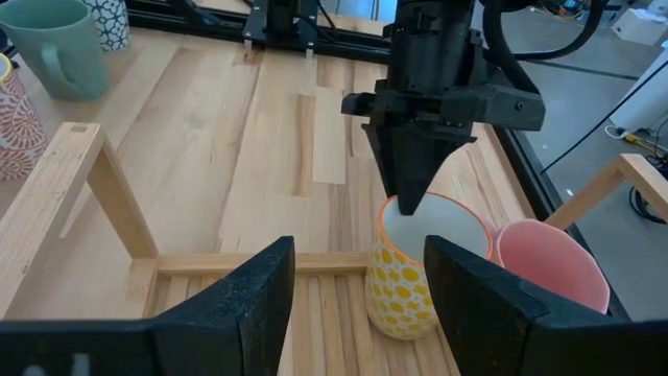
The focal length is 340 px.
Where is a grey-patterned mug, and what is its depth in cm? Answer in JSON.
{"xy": [117, 37], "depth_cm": 50.1}
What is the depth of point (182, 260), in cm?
30.3
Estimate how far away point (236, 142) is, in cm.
43.4
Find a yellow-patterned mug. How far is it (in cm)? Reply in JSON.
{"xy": [400, 307], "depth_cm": 26.9}
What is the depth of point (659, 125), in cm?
228.2
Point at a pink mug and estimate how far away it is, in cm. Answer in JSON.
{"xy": [537, 251], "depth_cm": 29.7}
